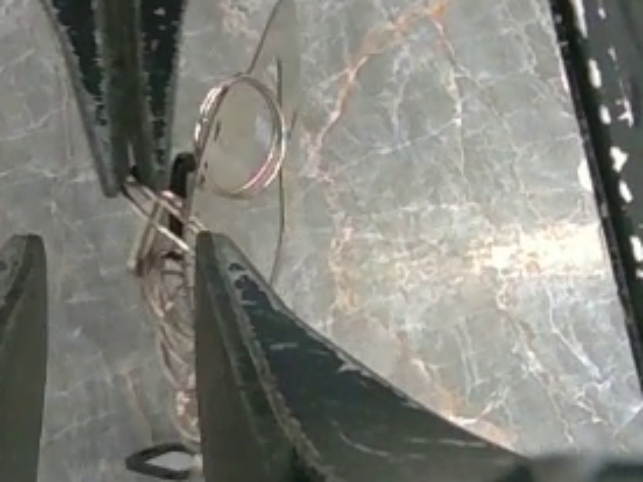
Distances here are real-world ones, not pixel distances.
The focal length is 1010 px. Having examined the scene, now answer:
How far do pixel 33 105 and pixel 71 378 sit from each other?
0.360 feet

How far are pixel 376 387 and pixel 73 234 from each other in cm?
29.9

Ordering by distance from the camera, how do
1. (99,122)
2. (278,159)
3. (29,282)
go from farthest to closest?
1. (278,159)
2. (99,122)
3. (29,282)

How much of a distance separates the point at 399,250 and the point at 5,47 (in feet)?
0.58

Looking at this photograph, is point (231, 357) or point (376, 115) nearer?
point (231, 357)

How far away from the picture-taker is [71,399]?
0.36 metres

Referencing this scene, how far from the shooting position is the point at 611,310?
372 millimetres

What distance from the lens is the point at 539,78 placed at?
15.46 inches

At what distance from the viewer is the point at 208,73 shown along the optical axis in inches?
15.53

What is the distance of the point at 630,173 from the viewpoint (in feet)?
1.26

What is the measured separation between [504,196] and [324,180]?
6.4cm

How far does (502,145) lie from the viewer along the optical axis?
387mm

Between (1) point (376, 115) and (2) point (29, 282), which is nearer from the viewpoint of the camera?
(2) point (29, 282)

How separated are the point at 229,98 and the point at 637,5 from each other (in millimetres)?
157

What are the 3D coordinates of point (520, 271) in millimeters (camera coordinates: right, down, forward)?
(68, 10, 375)

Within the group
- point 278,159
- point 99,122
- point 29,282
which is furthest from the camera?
point 278,159

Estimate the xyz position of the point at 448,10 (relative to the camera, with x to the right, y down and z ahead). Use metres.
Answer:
(0.048, -0.090, 0.400)

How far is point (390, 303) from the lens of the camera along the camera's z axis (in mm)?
373

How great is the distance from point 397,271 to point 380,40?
9.1cm

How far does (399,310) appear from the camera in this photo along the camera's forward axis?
14.64 inches

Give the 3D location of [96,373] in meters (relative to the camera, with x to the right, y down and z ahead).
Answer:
(-0.082, 0.048, 0.365)

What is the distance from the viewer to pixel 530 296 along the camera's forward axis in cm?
37.3

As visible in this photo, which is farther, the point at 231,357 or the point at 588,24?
the point at 588,24
